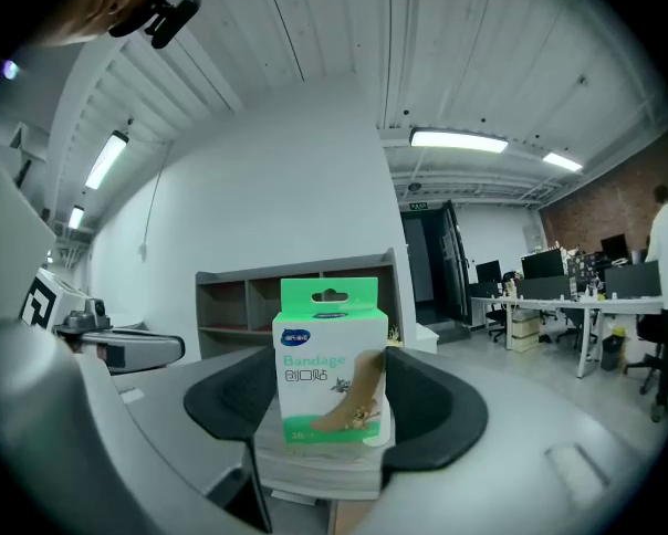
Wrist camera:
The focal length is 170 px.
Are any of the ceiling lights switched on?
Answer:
Yes, they are lit
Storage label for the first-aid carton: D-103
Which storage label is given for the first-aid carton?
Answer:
D-103
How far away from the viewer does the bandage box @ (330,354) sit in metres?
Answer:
0.084
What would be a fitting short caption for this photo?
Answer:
Gripper facing a small box in an office
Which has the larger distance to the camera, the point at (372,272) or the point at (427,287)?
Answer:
point at (427,287)
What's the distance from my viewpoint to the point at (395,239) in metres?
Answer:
0.671
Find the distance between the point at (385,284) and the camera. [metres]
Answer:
0.645
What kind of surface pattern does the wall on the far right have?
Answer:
It has a reddish-brown brick pattern.
